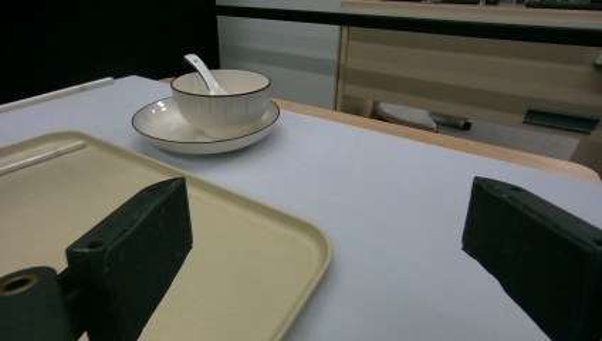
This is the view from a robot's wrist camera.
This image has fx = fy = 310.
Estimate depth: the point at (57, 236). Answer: approx. 236 mm
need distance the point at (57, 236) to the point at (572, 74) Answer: approx. 1472 mm
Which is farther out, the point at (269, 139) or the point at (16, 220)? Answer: the point at (269, 139)
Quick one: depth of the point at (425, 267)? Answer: approx. 224 mm
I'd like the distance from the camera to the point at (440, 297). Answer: approx. 203 mm
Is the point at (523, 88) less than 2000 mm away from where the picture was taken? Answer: yes
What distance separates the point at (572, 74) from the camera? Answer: approx. 1077 mm
